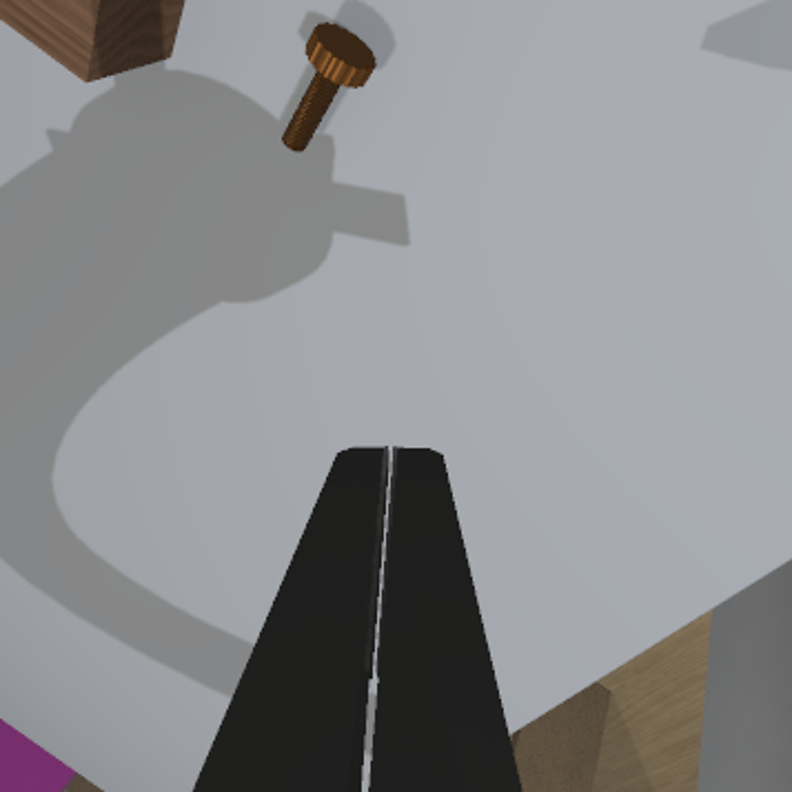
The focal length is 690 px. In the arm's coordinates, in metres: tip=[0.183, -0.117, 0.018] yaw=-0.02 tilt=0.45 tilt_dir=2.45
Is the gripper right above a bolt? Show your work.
Bolt: pixel (336, 67)
Going straight down, the gripper lands at: (555, 205)
Gap right in the image: about -0.060 m
Gap up in the image: about 0.037 m
Image right, in the arm's axes = (cos(yaw), sin(yaw)) = (cos(-0.02), sin(-0.02)) = (1.000, -0.020)
Image up, in the arm's axes = (-sin(yaw), cos(yaw)) = (0.020, 1.000)
Move = gap right * image right + gap up * image up = -0.060 * (1.000, -0.020) + 0.037 * (0.020, 1.000) = (-0.059, 0.038) m
Target = tip + move = (0.183, -0.117) + (-0.059, 0.038) = (0.124, -0.079) m
Distance to move = sqrt((-0.059)^2 + 0.038^2) = 0.070 m
Lined up (within 0.02 m)? 0.070 >= 0.02, so no
